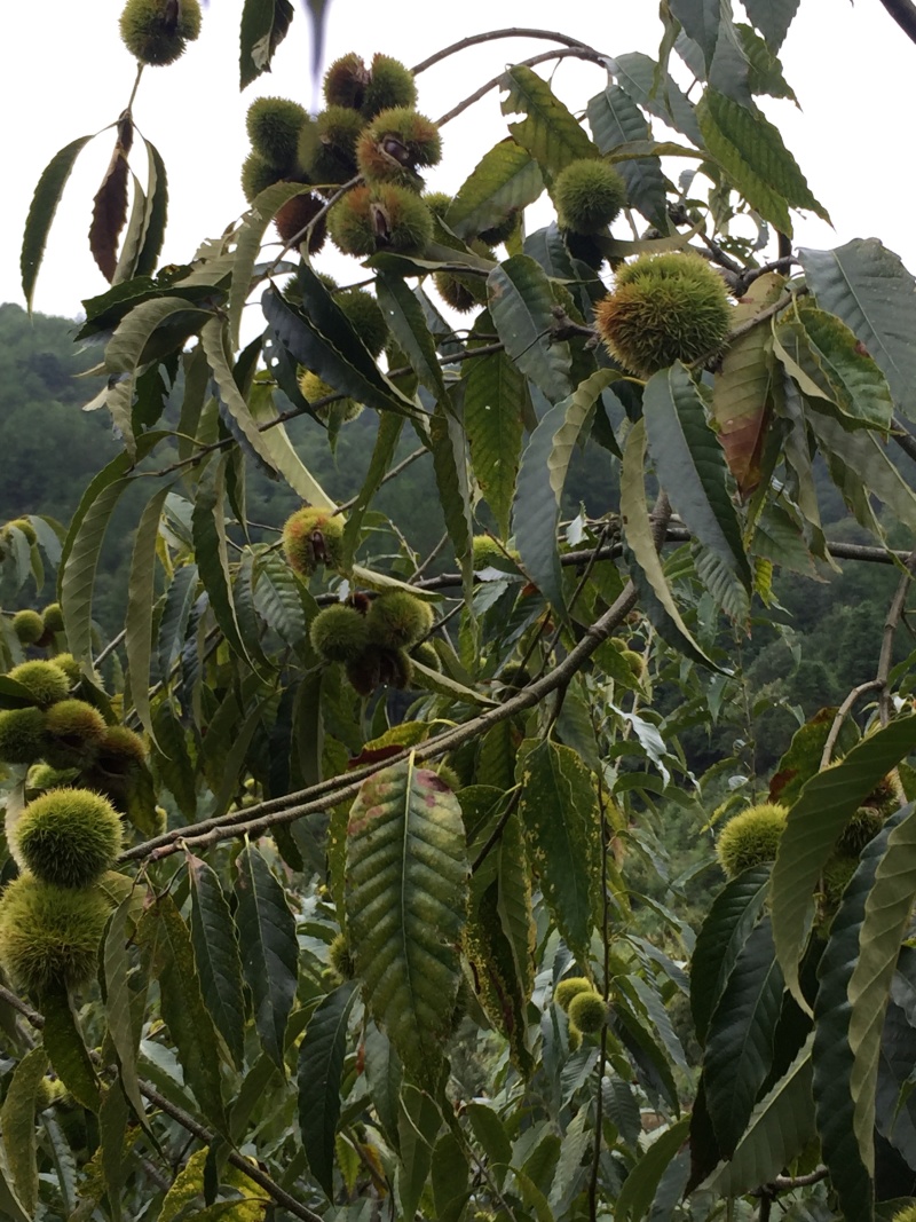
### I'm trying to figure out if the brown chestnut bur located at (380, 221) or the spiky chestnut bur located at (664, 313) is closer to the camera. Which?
the spiky chestnut bur

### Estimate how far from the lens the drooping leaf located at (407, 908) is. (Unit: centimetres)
69.3 cm

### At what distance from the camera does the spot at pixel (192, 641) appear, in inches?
51.7 in

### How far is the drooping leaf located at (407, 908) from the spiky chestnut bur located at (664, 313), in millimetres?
336 mm

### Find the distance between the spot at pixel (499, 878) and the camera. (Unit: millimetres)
850 mm

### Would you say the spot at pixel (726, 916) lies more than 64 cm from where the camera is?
yes

